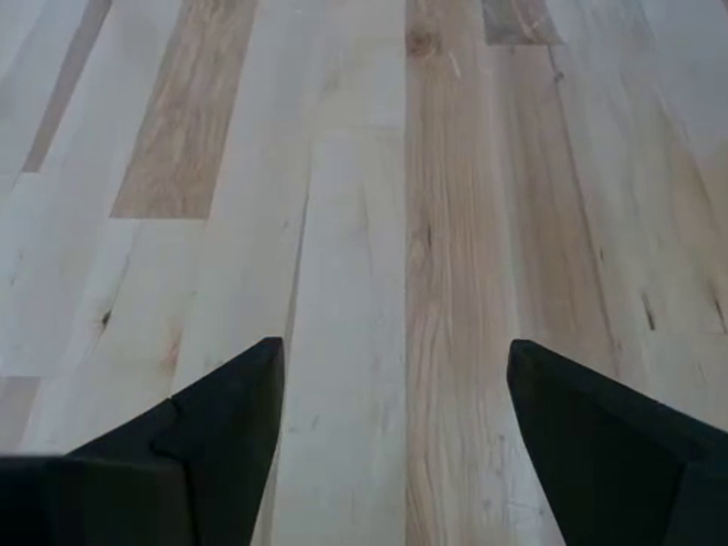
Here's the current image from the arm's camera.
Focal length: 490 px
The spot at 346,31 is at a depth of 0.275 meters.
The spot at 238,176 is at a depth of 0.229 meters.
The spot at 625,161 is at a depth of 0.227 meters.
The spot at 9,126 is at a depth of 0.249 meters.
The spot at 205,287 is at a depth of 0.202 meters.
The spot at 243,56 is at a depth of 0.268 meters.
